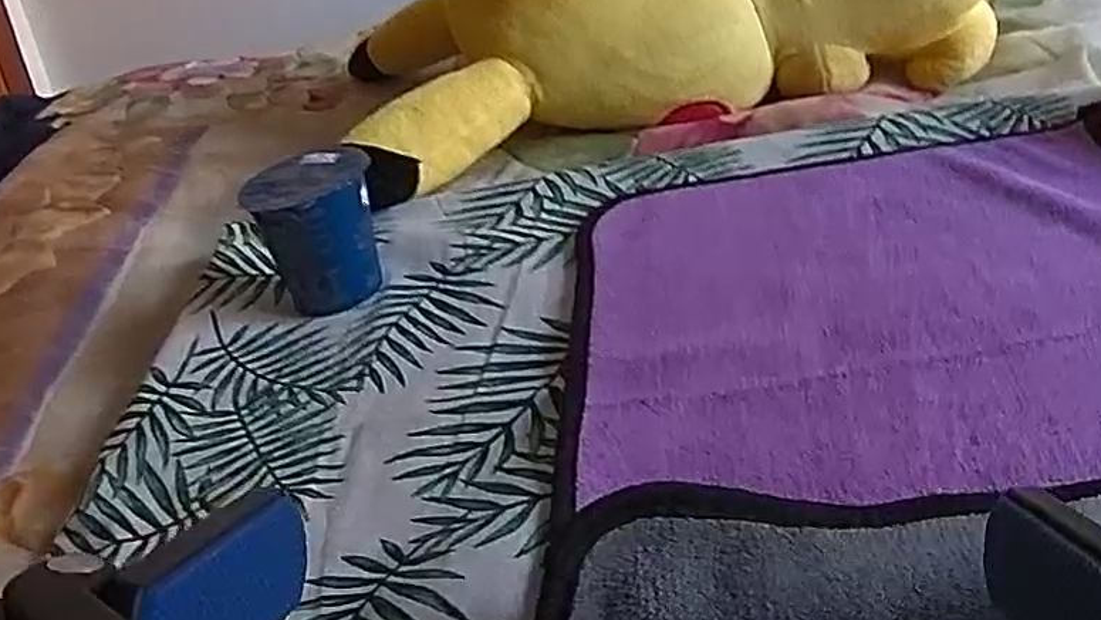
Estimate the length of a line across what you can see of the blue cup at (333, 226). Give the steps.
Physical span ≈ 8.0 cm
Edges: (298, 157), (369, 297)
Span in pixels = √((369 - 298)² + (297 - 157)²) = 157 px
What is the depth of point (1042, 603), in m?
0.12
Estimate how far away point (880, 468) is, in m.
0.34
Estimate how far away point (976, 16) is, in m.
0.70
